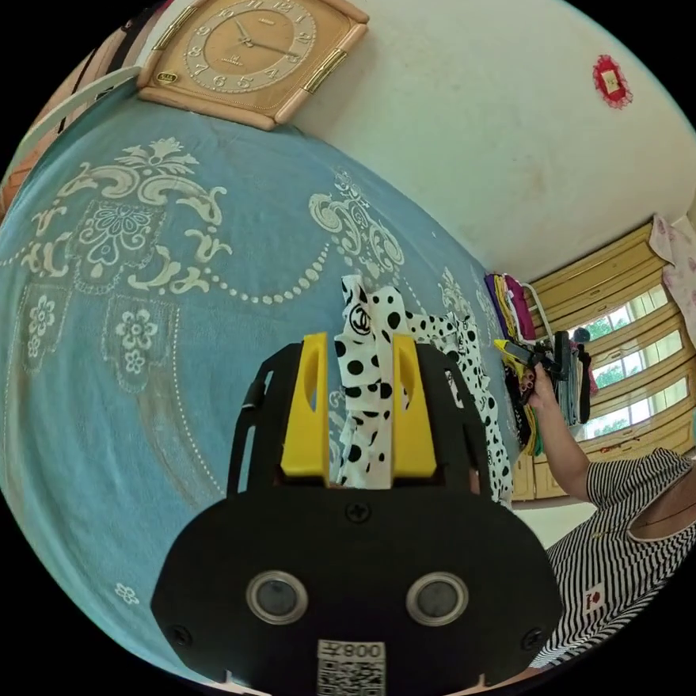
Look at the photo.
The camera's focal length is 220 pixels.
the surface at <511, 311> depth value: 79.9 cm.
the surface at <386, 173> vs the surface at <355, 188> nearer: The surface at <355, 188>.
the surface at <340, 327> depth: 24.6 cm.
spatial distance the surface at <511, 311> to the surface at <350, 448>: 96.9 cm.
farthest of the surface at <315, 458> and the surface at <350, 448>: The surface at <350, 448>.
